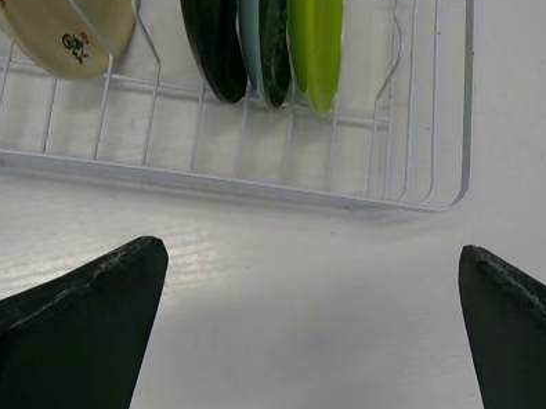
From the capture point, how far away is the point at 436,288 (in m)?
0.381

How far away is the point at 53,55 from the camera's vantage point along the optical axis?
31.0 centimetres

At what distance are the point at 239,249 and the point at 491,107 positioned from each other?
8.89 inches

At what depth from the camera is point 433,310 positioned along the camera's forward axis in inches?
14.89

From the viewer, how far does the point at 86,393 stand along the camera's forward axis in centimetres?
11.0

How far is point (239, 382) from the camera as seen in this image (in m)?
0.357

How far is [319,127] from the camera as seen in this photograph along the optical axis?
0.389 m

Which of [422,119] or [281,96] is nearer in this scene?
[281,96]

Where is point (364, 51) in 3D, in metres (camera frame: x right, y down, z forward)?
(0.070, -0.116, 0.404)

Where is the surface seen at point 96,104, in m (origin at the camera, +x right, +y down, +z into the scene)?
(-0.117, -0.067, 0.374)

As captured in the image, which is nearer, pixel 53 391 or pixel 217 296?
pixel 53 391

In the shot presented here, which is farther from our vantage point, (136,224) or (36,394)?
(136,224)

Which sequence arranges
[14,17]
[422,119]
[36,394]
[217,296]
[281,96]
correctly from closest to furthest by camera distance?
[36,394], [14,17], [281,96], [217,296], [422,119]

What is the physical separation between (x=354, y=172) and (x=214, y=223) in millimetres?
106

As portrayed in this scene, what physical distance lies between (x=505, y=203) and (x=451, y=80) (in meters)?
0.105

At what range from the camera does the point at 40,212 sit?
14.14 inches

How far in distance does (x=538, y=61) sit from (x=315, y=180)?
0.713 ft

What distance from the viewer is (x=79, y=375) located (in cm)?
10.8

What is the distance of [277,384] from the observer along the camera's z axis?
14.13 inches

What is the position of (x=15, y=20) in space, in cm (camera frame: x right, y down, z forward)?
(-12.6, -9.1, 27.7)

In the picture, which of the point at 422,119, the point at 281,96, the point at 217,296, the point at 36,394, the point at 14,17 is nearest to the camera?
the point at 36,394

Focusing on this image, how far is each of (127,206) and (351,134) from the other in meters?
0.163

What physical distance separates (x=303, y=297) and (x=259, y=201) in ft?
0.239
